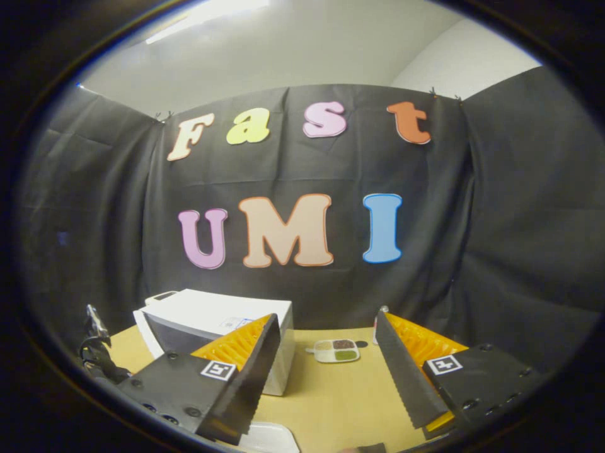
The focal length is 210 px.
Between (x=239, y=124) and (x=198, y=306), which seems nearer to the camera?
(x=198, y=306)

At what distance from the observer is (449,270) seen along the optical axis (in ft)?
2.21

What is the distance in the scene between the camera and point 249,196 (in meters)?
0.84

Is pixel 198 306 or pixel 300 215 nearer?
pixel 198 306

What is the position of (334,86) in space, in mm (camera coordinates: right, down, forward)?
(145, -874, 848)

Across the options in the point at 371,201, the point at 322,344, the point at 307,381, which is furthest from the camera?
the point at 371,201

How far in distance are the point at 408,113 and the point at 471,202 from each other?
1.819 feet

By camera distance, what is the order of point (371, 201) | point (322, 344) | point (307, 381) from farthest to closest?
point (371, 201), point (322, 344), point (307, 381)

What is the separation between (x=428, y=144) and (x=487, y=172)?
0.31 metres

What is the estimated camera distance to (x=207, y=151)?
86.1cm

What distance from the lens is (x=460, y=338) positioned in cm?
53.5

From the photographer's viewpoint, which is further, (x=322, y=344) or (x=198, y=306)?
(x=322, y=344)

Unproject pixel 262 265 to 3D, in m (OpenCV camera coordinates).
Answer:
(-0.169, 0.185, 0.823)

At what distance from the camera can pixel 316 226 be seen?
79.6 centimetres

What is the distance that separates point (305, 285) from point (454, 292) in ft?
2.18

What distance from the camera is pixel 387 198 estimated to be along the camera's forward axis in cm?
75.0

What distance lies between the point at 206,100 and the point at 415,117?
133.5cm

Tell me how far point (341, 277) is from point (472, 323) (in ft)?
2.00

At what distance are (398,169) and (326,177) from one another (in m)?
0.31

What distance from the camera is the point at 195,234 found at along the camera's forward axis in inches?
32.96

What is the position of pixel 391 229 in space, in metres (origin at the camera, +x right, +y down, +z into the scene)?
(0.347, 0.012, 0.745)

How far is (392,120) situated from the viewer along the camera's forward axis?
0.75 meters

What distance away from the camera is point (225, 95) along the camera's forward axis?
1056mm
